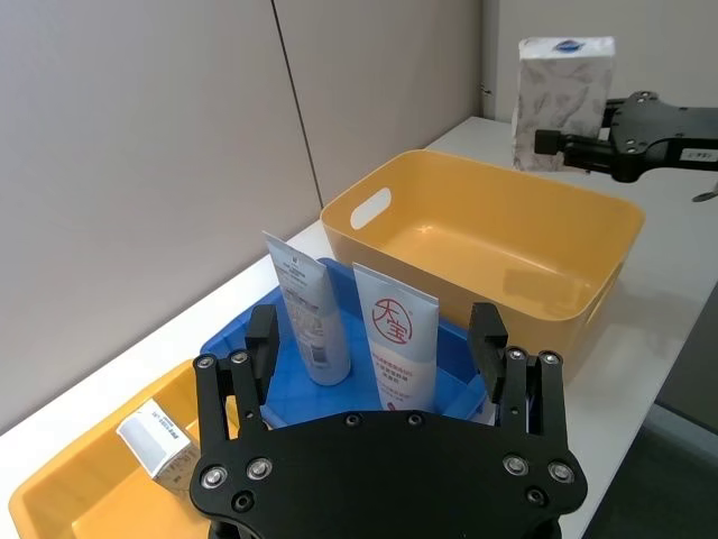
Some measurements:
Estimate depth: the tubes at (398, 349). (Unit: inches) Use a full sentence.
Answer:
Relative to the camera, the tubes at (398, 349) sits at a depth of 13.7 inches.
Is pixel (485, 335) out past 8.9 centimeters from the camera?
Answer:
yes
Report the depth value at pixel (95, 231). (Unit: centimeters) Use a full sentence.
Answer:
In camera coordinates, pixel (95, 231) has a depth of 44.4 centimeters.
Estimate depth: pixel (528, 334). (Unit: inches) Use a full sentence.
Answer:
The z-distance from the camera to pixel (528, 334) is 14.8 inches.
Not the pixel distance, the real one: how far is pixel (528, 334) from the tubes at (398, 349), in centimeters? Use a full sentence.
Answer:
The segment joining pixel (528, 334) and the tubes at (398, 349) has a length of 11.8 centimeters.
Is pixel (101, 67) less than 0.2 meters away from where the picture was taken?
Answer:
no
